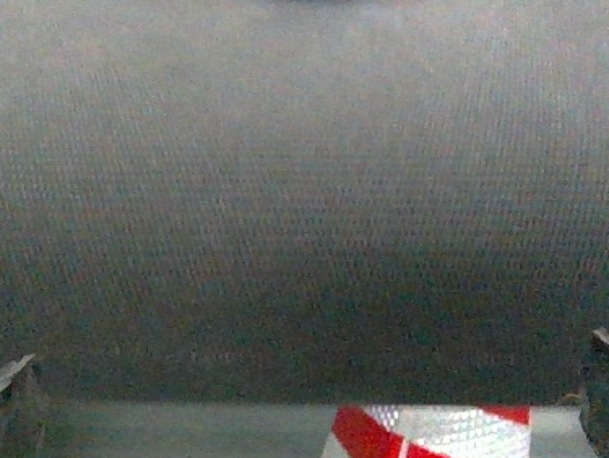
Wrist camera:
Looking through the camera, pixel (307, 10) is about 259 mm away.
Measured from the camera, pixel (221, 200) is 155 mm away.
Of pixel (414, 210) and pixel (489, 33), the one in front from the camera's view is pixel (414, 210).
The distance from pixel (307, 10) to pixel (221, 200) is 132 mm.
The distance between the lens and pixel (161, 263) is 156 mm.
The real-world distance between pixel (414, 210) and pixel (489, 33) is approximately 109 mm.
